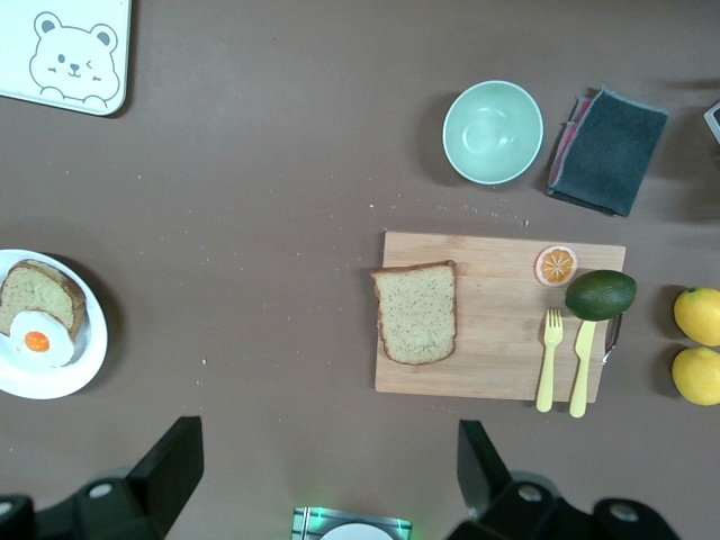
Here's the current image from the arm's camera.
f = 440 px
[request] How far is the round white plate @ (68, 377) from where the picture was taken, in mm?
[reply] 636 mm
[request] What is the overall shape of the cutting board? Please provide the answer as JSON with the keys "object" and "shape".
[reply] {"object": "cutting board", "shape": "rectangular"}
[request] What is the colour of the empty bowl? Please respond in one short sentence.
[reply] The bowl is a pale mint green.
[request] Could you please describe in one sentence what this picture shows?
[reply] The picture shows a table viewed from above, with bread, an avocado, a citrus slice and cutlery on a cutting board, surrounded by a bowl, a folded cloth, two yellow fruits and a plate holding bread and a fried egg, while dark gripper parts appear at the lower edge.
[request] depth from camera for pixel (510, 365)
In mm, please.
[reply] 630 mm
